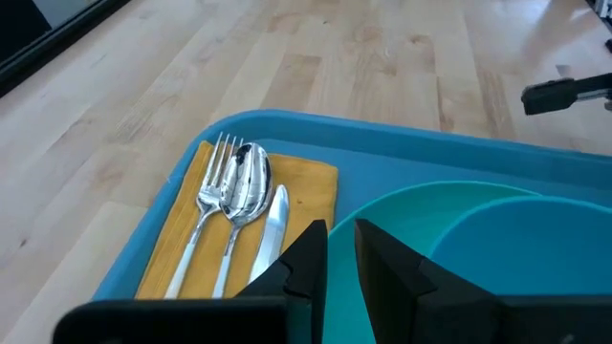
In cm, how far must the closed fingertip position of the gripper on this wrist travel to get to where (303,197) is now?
13.7

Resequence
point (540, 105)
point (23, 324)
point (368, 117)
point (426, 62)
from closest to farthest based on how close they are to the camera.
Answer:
point (23, 324) → point (540, 105) → point (368, 117) → point (426, 62)

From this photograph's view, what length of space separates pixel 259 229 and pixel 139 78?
0.895 ft

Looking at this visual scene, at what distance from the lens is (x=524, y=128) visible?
0.305m

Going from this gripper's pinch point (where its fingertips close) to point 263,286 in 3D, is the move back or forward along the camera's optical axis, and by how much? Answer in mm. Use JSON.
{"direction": "back", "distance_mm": 47}

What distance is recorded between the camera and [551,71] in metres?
0.365

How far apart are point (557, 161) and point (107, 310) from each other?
321 mm

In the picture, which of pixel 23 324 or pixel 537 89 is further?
pixel 537 89

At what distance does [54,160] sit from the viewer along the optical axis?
294mm

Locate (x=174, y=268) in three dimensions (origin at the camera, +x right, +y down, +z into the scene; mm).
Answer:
(-91, 64, 210)

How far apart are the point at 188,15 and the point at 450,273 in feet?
1.755

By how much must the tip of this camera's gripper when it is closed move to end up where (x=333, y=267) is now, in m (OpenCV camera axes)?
(0.006, 0.041, 0.094)

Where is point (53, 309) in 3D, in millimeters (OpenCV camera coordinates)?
(-174, 91, 208)

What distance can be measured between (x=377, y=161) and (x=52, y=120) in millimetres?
345

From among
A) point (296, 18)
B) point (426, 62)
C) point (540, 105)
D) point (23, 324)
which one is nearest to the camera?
point (23, 324)

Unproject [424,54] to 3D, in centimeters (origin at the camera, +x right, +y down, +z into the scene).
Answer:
(14.7, -15.4, 39.2)

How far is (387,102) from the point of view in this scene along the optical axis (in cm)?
33.5

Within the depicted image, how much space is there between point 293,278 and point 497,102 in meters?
0.352

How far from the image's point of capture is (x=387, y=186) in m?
0.263

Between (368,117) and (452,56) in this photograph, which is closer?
(368,117)

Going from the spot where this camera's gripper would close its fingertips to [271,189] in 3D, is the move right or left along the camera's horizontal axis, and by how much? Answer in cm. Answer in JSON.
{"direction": "left", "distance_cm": 3.9}

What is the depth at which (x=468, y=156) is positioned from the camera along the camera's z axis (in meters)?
0.270

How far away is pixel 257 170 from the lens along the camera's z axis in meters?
0.240

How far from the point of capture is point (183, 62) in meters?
0.394

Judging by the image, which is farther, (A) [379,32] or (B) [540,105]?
(A) [379,32]

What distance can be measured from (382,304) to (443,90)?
32.6cm

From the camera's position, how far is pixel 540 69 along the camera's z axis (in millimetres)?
367
